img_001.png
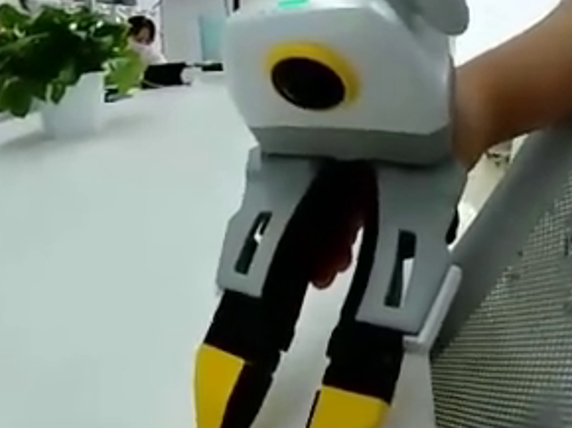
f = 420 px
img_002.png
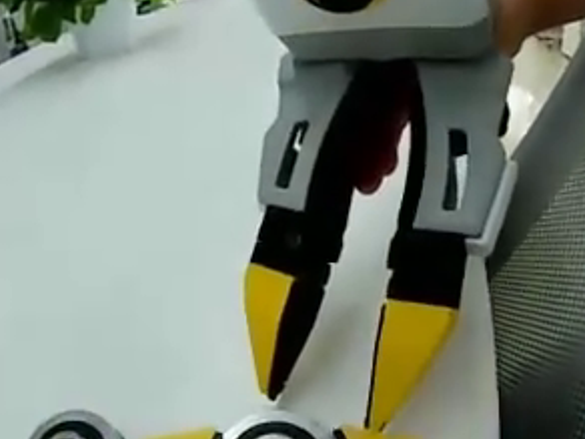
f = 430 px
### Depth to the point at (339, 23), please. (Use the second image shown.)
12.6 centimetres

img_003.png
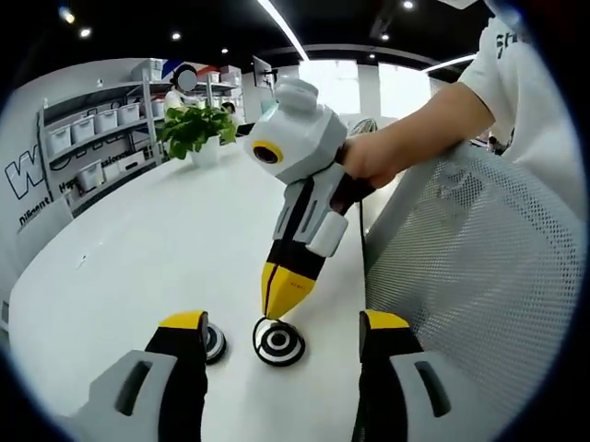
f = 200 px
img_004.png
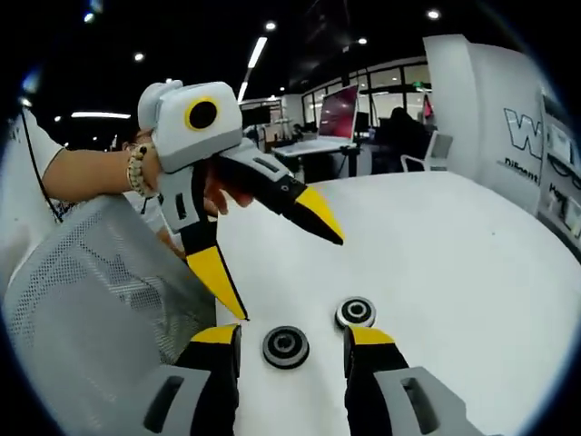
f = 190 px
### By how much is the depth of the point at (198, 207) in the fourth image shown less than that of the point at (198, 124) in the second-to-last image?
53.4 centimetres

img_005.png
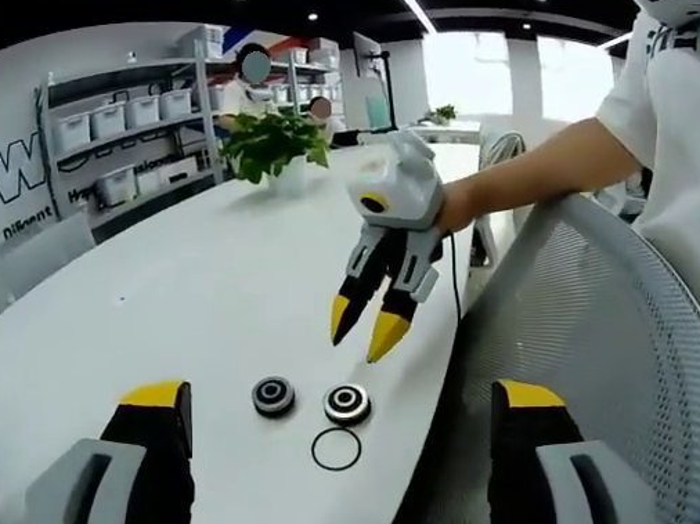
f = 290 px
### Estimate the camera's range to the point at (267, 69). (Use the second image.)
51.9 centimetres

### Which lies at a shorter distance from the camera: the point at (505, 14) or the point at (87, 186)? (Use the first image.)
the point at (87, 186)

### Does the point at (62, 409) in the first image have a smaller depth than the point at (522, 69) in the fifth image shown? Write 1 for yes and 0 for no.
1

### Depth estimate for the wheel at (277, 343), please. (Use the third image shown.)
14.8 centimetres

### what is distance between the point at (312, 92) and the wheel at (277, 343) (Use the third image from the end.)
21.4 centimetres

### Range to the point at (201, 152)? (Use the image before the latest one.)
12.9 centimetres

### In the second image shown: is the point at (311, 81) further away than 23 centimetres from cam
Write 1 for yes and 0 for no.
0

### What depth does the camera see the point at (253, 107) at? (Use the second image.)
41.1 centimetres

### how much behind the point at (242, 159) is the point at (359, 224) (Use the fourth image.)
19.4 centimetres

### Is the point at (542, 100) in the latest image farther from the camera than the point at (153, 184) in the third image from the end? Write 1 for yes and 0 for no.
1

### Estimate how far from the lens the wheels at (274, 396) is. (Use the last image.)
25.6 centimetres

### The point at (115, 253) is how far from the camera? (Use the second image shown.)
24.1 centimetres

